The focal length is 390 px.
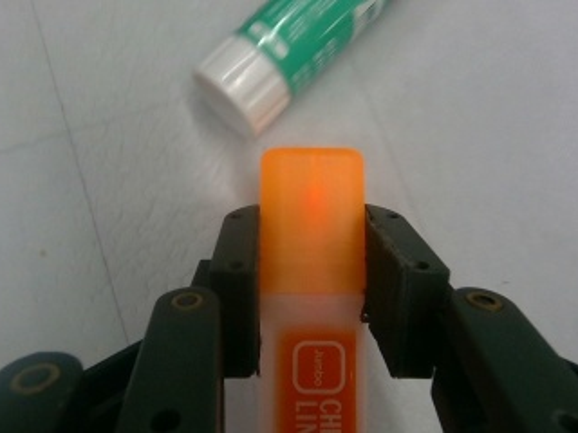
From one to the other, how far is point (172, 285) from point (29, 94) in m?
0.08

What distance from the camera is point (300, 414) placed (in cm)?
8.7

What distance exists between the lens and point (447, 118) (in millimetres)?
128

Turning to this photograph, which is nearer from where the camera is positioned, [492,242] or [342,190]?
[342,190]

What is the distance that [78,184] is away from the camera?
0.12 metres

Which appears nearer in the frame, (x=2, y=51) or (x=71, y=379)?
(x=71, y=379)

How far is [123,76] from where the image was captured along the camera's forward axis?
0.12m

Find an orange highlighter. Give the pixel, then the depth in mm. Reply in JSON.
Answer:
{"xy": [313, 237], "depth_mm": 88}

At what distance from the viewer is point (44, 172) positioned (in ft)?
0.39

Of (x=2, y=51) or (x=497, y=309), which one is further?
(x=2, y=51)

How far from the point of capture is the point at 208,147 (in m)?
0.12

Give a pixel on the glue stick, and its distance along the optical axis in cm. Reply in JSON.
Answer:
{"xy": [291, 44], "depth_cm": 10.2}

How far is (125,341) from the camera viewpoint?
0.11 metres

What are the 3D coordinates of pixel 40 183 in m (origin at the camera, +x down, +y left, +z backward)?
(-0.010, 0.076, -0.117)

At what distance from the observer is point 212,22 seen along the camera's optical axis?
12.8cm

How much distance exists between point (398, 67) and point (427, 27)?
0.058ft

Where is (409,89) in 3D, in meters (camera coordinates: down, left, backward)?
(-0.041, -0.039, -0.129)

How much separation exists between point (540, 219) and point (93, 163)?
0.14 metres

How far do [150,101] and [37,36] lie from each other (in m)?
0.04
